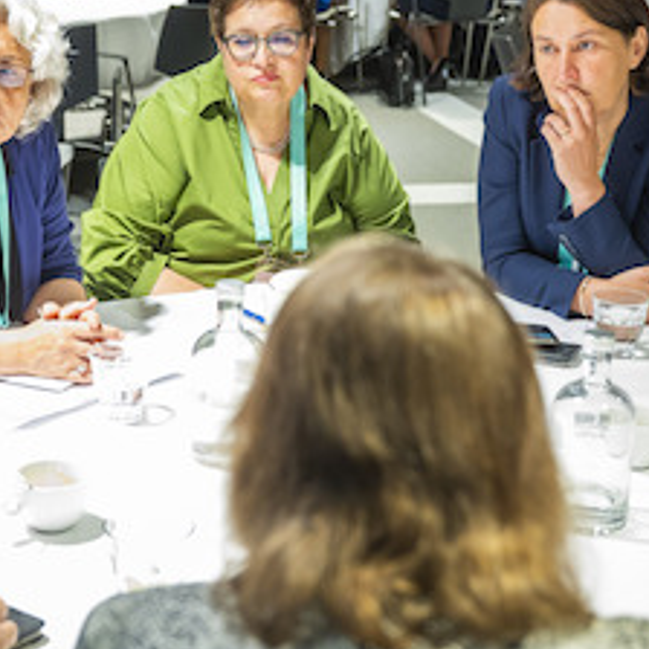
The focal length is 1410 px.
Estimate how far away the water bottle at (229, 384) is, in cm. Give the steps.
Endpoints: (241, 282), (200, 462)
True size ≈ 28.3 cm
Apparent size = √((241 - 200)² + (462 - 282)²) = 185 px
Distance from the camera = focal length × true size / apparent size = 1410 × 28.3 / 185 = 215.7 cm
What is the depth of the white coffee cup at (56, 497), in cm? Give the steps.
Endpoints: (52, 460), (52, 534)
True size ≈ 9.2 cm
Apparent size = 534 - 460 = 74 px
Distance from the camera = focal length × true size / apparent size = 1410 × 9.2 / 74 = 175.3 cm
